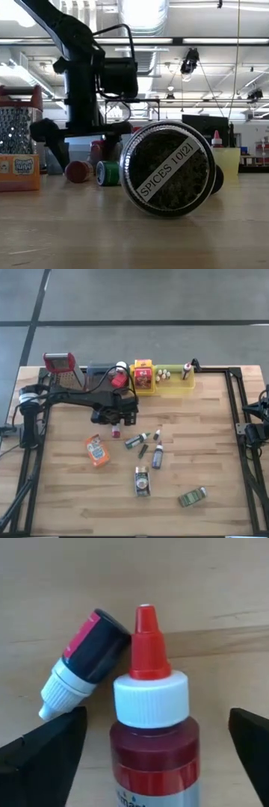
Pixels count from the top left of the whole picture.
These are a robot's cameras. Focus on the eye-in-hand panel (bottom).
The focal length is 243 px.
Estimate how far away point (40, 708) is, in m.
0.107
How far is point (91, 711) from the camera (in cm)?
10.9
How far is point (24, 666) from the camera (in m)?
0.102
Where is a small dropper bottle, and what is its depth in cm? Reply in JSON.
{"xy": [87, 657], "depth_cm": 8.9}
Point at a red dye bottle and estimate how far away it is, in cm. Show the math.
Position in the image: (154, 739)
Endpoints: (115, 705), (188, 705)
Size in pixels = 188 − 115 = 73 px
Real size ≈ 2.6 cm
Distance = focal length × real size / size in pixels = 243 × 2.6 / 73 = 8.7 cm
